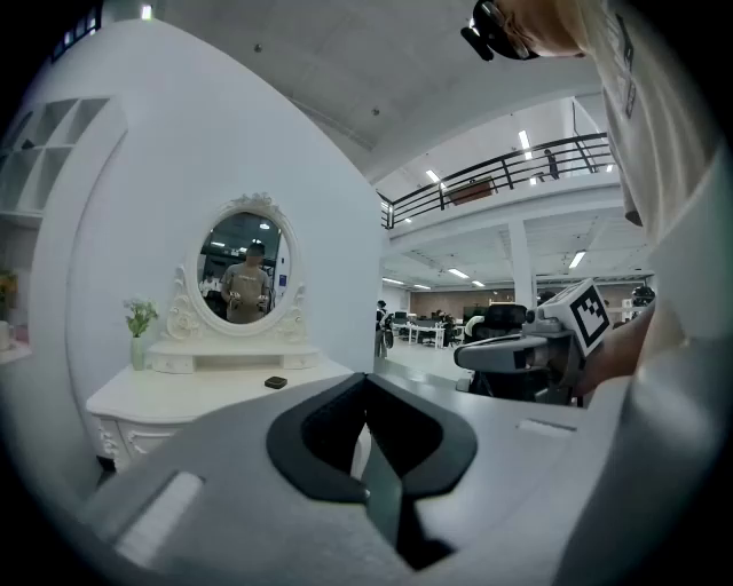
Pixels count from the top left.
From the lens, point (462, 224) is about 273.2 centimetres away.
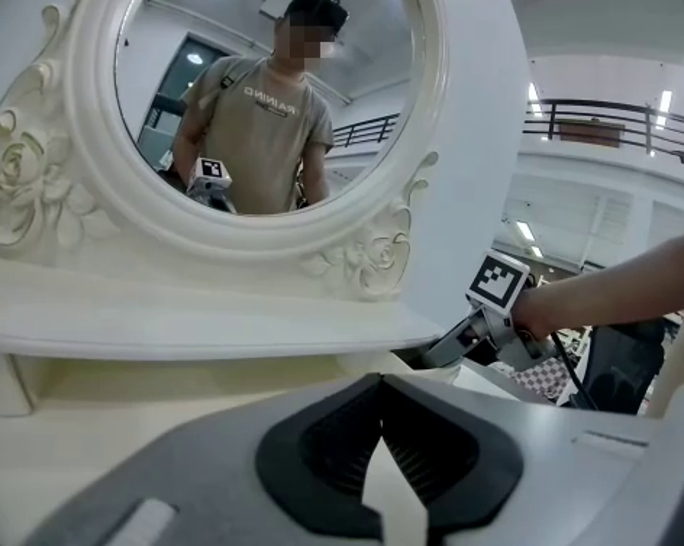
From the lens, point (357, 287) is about 39.5 centimetres away.
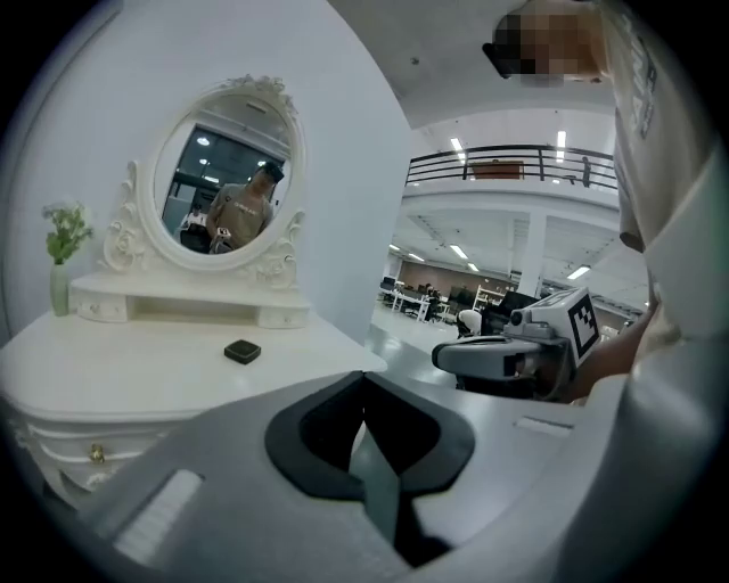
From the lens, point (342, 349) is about 53.5 centimetres away.
